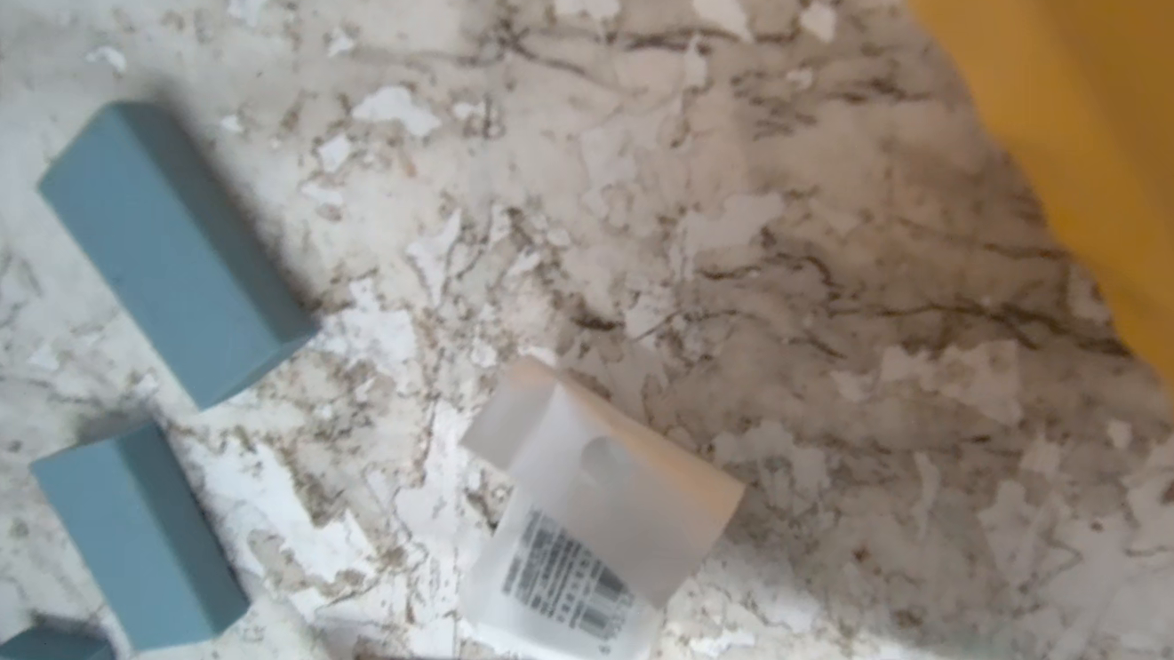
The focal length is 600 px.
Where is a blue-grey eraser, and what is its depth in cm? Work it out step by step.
Pixel: (133, 194)
Endpoints: (114, 292), (231, 207)
Size in pixels = √((231 - 114)² + (292 - 207)²) = 145 px
True size ≈ 2.5 cm
Depth = focal length × true size / size in pixels = 600 × 2.5 / 145 = 10.3 cm
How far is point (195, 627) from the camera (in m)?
0.13
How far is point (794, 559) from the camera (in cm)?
10.7
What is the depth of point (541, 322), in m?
0.10
